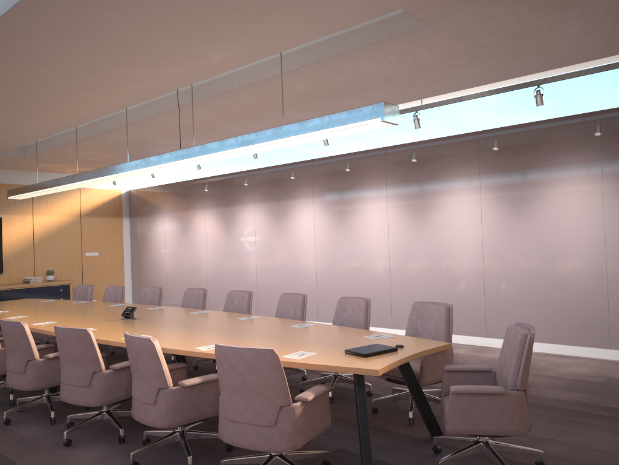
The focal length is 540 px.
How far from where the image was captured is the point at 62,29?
372 cm

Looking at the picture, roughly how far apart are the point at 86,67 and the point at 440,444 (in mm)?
4164

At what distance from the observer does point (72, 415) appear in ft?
15.3

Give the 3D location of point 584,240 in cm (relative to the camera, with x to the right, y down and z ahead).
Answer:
(344, 9, 669)

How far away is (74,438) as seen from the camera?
447 centimetres

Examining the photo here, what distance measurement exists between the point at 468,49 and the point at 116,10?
2718 millimetres

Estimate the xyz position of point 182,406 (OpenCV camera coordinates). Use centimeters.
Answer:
(-89, 121, 373)

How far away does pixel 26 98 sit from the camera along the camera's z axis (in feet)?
17.6

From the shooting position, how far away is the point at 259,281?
1057 centimetres

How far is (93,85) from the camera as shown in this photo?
16.4 ft

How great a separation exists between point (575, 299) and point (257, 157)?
5.10 m

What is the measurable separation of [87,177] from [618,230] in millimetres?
6498

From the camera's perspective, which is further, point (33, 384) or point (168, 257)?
point (168, 257)

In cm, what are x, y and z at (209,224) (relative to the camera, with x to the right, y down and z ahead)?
(-216, -18, 1159)

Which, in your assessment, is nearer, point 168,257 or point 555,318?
point 555,318

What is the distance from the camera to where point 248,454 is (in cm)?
400

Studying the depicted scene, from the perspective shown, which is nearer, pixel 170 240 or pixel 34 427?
pixel 34 427

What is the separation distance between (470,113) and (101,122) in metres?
5.23

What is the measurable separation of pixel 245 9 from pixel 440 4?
1280 mm

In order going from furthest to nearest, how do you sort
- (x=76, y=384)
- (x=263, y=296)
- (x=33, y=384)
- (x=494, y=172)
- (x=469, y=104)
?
(x=263, y=296) > (x=469, y=104) > (x=494, y=172) > (x=33, y=384) > (x=76, y=384)

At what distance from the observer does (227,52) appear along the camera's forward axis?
4.28 metres

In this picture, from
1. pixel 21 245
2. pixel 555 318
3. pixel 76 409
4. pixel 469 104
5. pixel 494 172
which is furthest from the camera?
pixel 21 245

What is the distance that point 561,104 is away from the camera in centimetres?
717
